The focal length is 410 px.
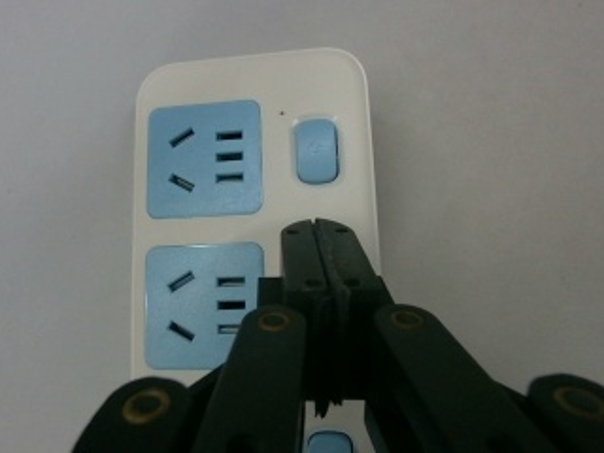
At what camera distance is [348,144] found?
12.0cm

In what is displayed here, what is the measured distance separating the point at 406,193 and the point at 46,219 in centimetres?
13.6

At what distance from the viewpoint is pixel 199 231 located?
0.387ft

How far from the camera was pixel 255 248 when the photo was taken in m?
0.12

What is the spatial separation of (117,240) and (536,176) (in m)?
0.15

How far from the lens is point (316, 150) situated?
0.389 ft

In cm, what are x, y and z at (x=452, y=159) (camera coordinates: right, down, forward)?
(5.2, -2.3, 14.5)

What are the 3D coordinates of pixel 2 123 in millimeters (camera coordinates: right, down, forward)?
(-123, -42, 161)

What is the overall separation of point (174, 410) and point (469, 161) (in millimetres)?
127

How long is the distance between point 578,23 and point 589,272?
88mm

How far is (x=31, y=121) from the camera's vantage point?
0.16 meters

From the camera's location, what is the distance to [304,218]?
0.385 ft

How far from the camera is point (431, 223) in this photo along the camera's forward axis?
0.14 meters

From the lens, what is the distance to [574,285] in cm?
13.6

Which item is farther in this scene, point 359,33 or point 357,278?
point 359,33

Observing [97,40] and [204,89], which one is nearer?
[204,89]

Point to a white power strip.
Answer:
[253,93]

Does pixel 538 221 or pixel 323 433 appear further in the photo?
pixel 538 221
